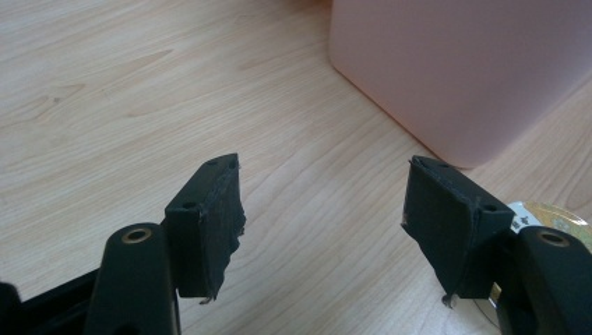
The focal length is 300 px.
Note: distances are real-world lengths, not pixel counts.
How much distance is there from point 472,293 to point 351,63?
18.7 cm

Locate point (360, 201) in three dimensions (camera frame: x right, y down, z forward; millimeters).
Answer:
(40, 21, 186)

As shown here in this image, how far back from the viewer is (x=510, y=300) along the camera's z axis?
69mm

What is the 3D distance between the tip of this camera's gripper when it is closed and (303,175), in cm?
8.1

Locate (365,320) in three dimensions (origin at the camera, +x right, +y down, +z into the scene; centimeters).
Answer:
(3.4, 7.6, 15.1)

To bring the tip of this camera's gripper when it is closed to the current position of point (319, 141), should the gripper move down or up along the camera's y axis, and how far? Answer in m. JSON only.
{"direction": "up", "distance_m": 0.025}

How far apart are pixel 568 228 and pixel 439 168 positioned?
119 mm

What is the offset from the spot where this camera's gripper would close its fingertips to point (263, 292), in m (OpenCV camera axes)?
(-0.027, 0.057, 0.043)

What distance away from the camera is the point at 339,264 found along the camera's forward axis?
0.17 m

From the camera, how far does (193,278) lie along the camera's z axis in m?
0.07

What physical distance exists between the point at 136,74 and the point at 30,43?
106mm

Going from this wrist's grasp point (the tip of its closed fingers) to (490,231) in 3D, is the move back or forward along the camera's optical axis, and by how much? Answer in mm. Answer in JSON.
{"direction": "back", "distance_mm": 42}

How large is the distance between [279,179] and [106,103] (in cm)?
14.5

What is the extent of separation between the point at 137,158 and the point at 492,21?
8.31 inches

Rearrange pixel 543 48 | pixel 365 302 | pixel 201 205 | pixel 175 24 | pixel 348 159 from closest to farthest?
pixel 201 205
pixel 543 48
pixel 365 302
pixel 348 159
pixel 175 24

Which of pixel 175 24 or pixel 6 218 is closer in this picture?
pixel 6 218

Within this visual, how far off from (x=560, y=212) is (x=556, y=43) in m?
0.09

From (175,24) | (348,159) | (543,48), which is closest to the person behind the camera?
(543,48)

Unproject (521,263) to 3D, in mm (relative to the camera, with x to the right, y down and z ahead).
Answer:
(48, 20, 64)

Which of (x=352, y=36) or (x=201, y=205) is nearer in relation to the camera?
(x=201, y=205)

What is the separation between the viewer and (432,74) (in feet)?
0.57

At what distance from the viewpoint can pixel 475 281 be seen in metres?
0.08

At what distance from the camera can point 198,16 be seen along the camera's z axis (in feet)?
0.93

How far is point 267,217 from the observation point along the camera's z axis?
0.587ft

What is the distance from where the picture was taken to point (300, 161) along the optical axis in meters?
0.20

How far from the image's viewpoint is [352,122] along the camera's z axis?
21.9 centimetres

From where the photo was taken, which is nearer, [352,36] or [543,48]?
[543,48]
